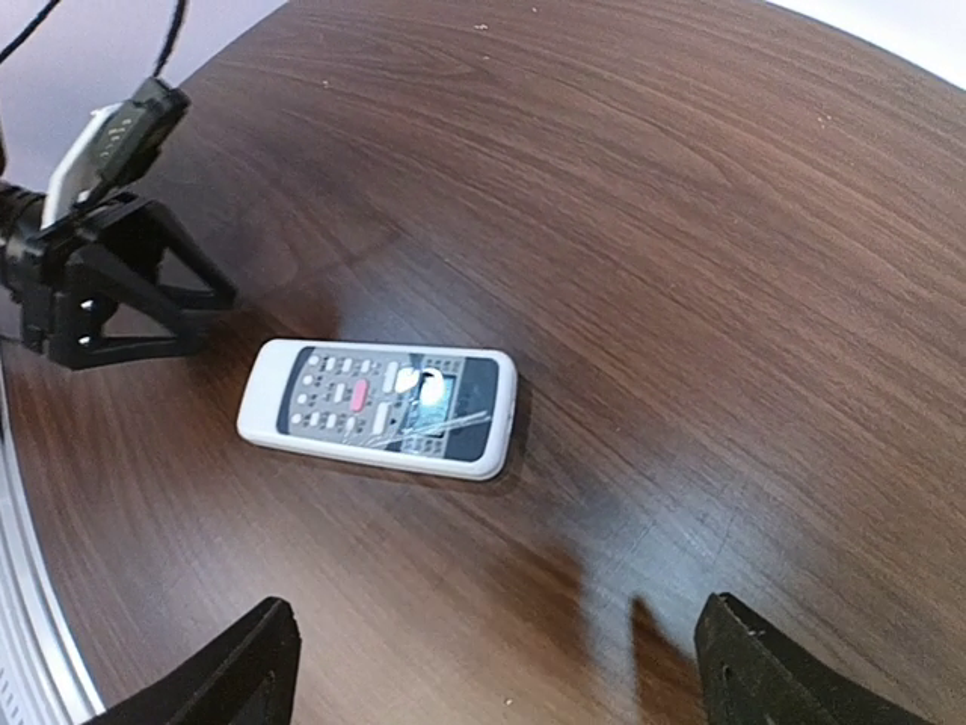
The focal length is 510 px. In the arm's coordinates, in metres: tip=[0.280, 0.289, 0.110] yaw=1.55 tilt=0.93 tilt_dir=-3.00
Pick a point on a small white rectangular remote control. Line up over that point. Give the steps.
Small white rectangular remote control: at (390, 407)
Going straight down, the gripper lands at: (555, 622)
Gap right in the picture ≈ -0.062 m
Gap up in the picture ≈ 0.089 m
Picture right, in the arm's axes = (cos(yaw), sin(yaw)) = (cos(1.55), sin(1.55)) = (0.021, 1.000)
Picture up, in the arm's axes = (-sin(yaw), cos(yaw)) = (-1.000, 0.021)
Move = gap right · picture right + gap up · picture up = -0.062 · (0.021, 1.000) + 0.089 · (-1.000, 0.021) = (-0.090, -0.060) m
Target = tip + move = (0.280, 0.289) + (-0.090, -0.060) = (0.190, 0.229) m
Distance to move = √((-0.090)² + (-0.060)²) = 0.108 m
Lined up already (within 0.02 m)? 0.108 ≥ 0.02, so no
